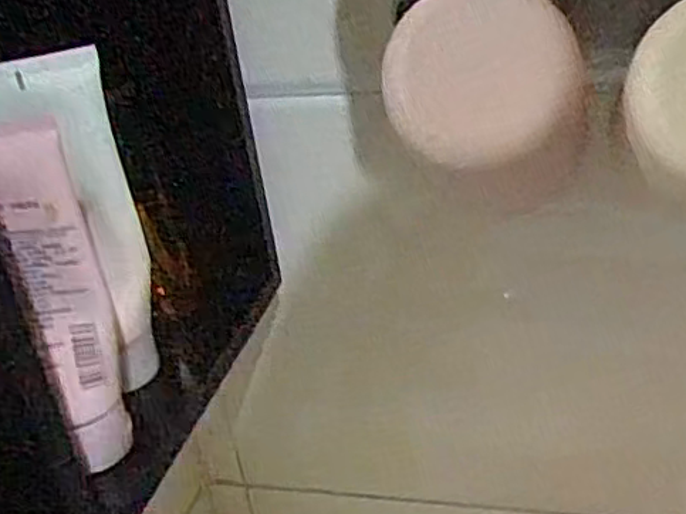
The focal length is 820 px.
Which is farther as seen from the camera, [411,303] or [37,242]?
[411,303]

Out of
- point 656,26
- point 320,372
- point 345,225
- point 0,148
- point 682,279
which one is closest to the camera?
point 656,26

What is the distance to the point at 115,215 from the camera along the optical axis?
13.95 inches

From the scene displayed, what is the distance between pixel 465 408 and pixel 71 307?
0.933ft

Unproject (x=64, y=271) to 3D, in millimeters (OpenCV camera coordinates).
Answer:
(-101, 5, 305)

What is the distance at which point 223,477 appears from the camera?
2.007 ft

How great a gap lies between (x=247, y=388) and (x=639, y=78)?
368mm

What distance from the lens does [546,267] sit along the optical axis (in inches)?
17.28

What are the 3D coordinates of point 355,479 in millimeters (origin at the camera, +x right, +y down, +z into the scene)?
(9, 156, 578)

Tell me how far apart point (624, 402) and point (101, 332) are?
314 millimetres

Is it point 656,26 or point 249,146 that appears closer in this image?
point 656,26

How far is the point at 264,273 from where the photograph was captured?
466 millimetres

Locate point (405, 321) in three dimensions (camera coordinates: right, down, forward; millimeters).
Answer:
(38, 39, 499)

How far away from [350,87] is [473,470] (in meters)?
0.273

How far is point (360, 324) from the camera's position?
1.670 ft

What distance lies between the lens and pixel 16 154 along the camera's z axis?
28.4 cm

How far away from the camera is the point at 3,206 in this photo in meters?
0.293

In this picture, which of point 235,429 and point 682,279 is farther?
point 235,429

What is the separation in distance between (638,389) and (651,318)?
5.3cm

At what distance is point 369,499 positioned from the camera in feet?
1.916

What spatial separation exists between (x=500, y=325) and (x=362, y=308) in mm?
84

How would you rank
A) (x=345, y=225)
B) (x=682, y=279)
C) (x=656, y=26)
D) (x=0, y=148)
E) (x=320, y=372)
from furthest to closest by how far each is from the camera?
(x=320, y=372)
(x=345, y=225)
(x=682, y=279)
(x=0, y=148)
(x=656, y=26)

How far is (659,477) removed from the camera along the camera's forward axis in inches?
19.95
